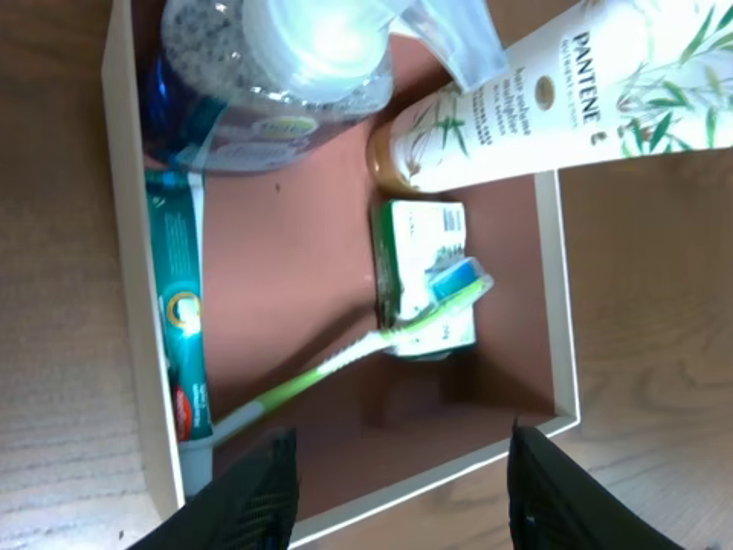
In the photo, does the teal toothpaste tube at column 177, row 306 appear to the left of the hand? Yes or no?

yes

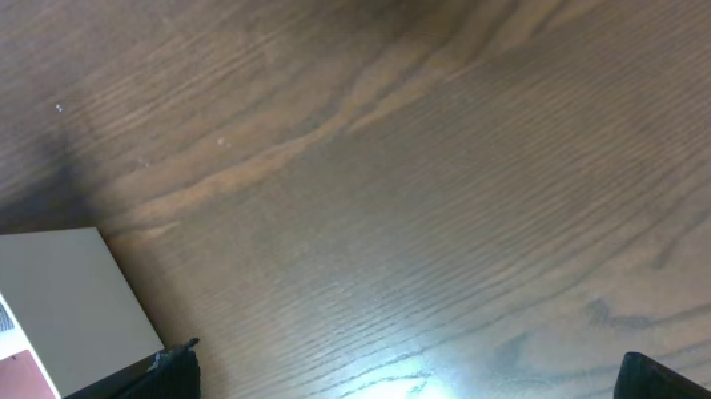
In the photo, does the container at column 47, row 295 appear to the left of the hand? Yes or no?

yes

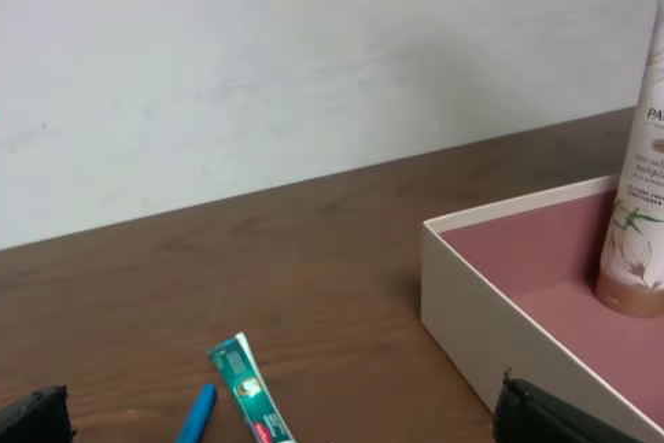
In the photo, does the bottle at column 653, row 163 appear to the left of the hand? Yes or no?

no

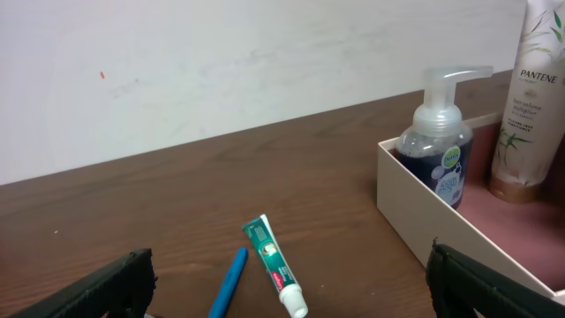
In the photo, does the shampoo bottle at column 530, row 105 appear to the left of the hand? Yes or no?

no

